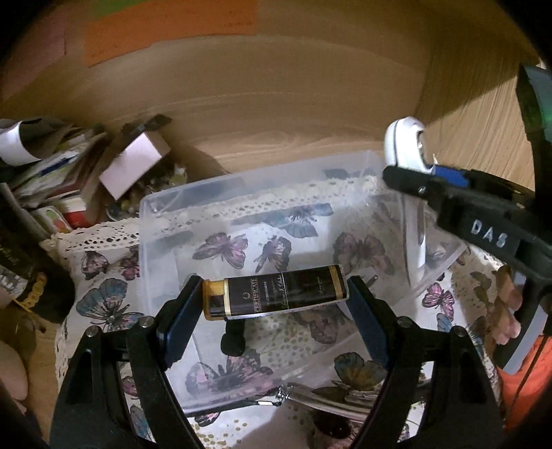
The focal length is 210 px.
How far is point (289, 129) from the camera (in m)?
0.282
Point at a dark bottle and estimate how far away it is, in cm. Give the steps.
Pixel: (276, 292)
Edge pixels: (272, 273), (276, 312)
Size in pixels = sqrt((276 - 272)^2 + (312 - 273)^2) = 39 px
True size ≈ 2.1 cm
Distance from the camera = focal length * true size / size in pixels = 210 * 2.1 / 39 = 11.3 cm
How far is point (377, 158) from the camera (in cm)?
22.3
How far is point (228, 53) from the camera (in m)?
0.179
